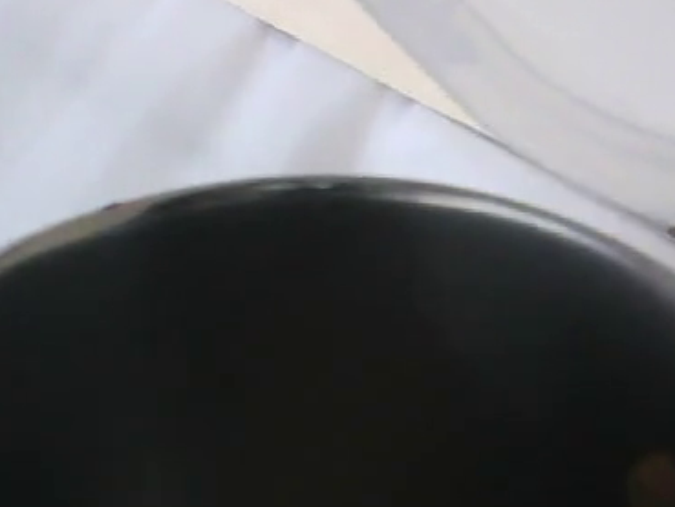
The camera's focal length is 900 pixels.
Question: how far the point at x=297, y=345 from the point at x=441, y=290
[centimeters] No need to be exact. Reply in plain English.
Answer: The direct distance between the point at x=297, y=345 and the point at x=441, y=290 works out to 2 cm.

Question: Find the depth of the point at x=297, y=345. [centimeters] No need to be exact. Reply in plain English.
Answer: The camera is separated from the point at x=297, y=345 by 12 cm.

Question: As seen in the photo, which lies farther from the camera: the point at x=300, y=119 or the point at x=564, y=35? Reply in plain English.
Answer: Of the point at x=300, y=119 and the point at x=564, y=35, the one with the larger depth is the point at x=300, y=119.

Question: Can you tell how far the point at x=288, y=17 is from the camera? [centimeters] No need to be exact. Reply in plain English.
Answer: Seen from the camera, the point at x=288, y=17 lies at a depth of 60 cm.

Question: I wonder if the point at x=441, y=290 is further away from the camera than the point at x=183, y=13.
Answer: No

